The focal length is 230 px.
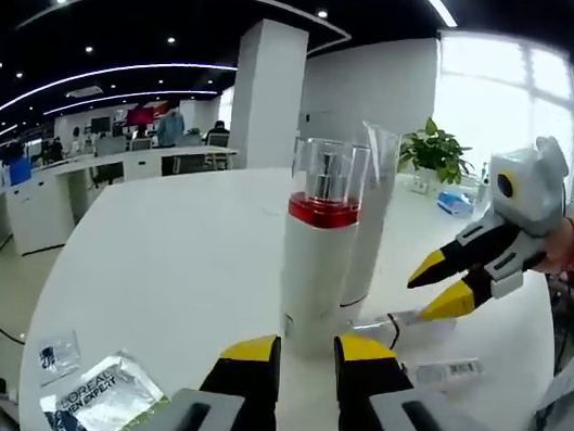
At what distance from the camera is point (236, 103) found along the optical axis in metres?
2.857

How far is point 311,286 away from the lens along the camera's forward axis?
141 millimetres

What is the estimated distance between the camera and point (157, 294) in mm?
215

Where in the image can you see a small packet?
(54, 353)

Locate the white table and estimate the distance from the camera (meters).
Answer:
(163, 271), 0.256 meters

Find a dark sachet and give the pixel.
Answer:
[98, 402]

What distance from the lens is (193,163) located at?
290.1 centimetres

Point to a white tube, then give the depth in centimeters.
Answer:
[372,217], 16.2 centimeters

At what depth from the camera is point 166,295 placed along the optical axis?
21.7cm

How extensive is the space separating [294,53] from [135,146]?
9.062 ft

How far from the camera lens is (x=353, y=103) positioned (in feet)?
9.271

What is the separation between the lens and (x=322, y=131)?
3344mm

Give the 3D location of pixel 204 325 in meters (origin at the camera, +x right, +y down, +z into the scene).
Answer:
(-0.079, 0.100, 0.187)

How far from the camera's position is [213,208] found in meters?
0.491

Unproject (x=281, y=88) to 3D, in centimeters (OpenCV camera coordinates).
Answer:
(-9.4, -161.9, 260.8)

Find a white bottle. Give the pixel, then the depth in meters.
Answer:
(320, 266), 0.136 meters

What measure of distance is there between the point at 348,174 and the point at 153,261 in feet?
0.919

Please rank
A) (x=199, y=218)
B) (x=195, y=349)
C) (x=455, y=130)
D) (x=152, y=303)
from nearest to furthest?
(x=195, y=349), (x=152, y=303), (x=199, y=218), (x=455, y=130)

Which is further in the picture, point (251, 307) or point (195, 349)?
point (251, 307)

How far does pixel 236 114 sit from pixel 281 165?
96.3cm

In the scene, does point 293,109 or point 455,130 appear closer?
point 455,130

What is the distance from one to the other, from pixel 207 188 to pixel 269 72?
2.467 m
